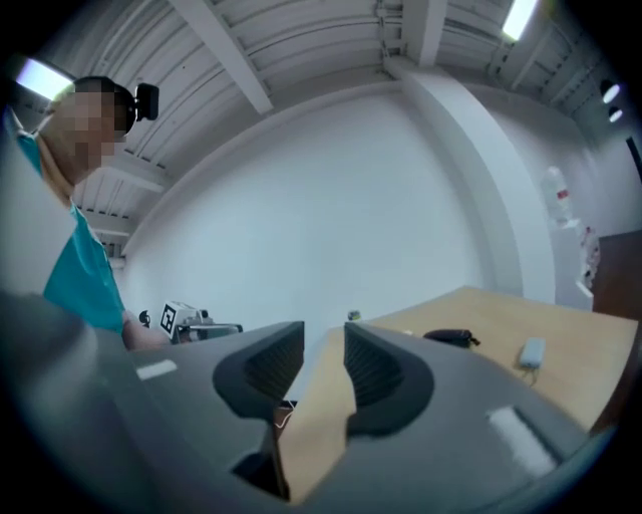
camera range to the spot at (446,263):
794 millimetres
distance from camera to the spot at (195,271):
1170 millimetres
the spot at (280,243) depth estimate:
1003 millimetres
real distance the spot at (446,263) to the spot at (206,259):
1840 millimetres
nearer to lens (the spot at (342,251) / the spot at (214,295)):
the spot at (342,251)
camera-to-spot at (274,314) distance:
1006 millimetres
